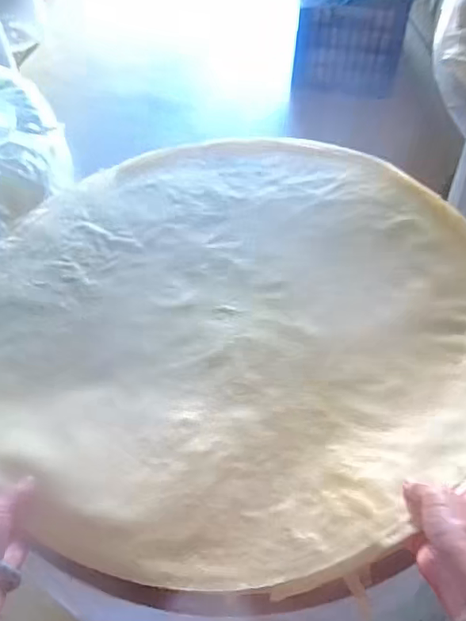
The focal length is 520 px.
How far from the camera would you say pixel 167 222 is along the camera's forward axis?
77.4cm

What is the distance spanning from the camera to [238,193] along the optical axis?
805 millimetres

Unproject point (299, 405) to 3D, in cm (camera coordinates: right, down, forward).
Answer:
(7.5, 11.2, 57.5)

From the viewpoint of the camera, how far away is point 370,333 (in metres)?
0.622

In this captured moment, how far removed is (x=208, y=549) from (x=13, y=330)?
36.9cm

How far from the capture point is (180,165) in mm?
852

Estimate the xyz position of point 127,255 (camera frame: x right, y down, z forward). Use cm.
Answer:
(-14.4, -6.5, 73.7)

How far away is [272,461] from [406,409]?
0.512 feet

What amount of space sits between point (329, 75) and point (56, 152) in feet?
3.658

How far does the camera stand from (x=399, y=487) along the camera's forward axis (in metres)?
0.462

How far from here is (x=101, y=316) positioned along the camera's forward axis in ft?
2.159

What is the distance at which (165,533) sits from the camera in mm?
470

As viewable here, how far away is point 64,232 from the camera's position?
0.776 meters

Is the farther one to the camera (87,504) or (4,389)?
(4,389)

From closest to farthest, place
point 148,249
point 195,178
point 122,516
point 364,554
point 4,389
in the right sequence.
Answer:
point 364,554 → point 122,516 → point 4,389 → point 148,249 → point 195,178

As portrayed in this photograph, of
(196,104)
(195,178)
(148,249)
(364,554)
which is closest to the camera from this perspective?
(364,554)

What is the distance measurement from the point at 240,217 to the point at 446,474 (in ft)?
1.506

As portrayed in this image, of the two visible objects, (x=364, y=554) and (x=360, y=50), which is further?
(x=360, y=50)

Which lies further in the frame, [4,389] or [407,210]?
[407,210]

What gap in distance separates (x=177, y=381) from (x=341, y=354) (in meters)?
0.195

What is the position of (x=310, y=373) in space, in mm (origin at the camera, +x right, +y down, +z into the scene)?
(91, 79, 603)

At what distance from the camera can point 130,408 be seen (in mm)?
568

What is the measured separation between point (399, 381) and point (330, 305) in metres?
0.137
